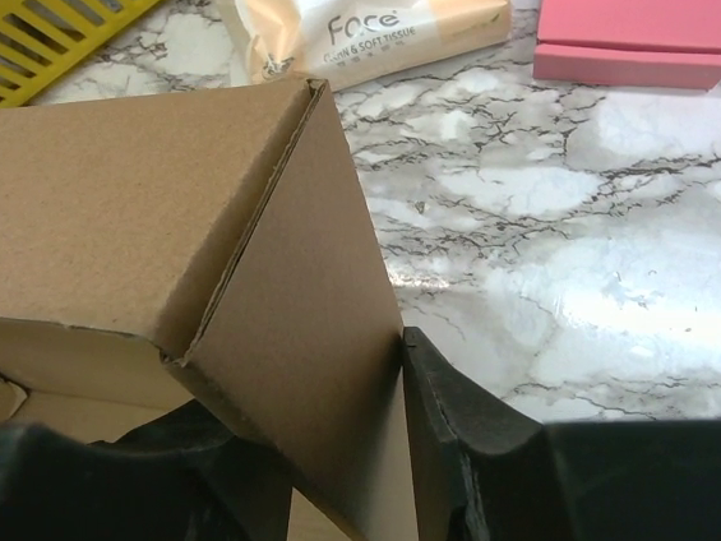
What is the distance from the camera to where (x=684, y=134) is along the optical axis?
22.6 centimetres

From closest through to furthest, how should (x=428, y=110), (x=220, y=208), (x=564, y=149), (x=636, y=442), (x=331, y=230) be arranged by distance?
(x=636, y=442) < (x=220, y=208) < (x=331, y=230) < (x=564, y=149) < (x=428, y=110)

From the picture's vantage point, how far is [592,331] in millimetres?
224

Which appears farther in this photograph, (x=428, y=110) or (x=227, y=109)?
(x=428, y=110)

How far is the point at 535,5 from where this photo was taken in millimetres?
256

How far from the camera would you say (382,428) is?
0.416ft

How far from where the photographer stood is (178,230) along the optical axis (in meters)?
0.07

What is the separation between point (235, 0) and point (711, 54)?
0.21 m

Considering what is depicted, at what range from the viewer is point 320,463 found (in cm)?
9.3

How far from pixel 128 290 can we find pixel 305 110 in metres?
0.04

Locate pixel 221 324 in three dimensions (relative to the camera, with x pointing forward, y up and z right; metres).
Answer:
(0.063, -0.007, -0.017)

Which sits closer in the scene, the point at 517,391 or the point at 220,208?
the point at 220,208

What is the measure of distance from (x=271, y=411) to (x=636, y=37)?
0.750 feet

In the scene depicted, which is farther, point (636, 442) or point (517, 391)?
point (517, 391)

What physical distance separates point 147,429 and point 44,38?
317 mm

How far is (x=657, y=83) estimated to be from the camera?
22.7cm

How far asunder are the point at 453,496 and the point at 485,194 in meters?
0.21

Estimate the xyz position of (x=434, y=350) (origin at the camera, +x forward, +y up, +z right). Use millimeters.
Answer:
(122, -19, 18)

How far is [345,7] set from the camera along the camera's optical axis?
8.64 inches

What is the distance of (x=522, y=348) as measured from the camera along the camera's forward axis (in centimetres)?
23.1

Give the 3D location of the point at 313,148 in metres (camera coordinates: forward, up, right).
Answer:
(0.085, 0.021, -0.008)

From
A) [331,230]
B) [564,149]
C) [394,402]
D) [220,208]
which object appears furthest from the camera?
[564,149]

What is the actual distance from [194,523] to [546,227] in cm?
21.3
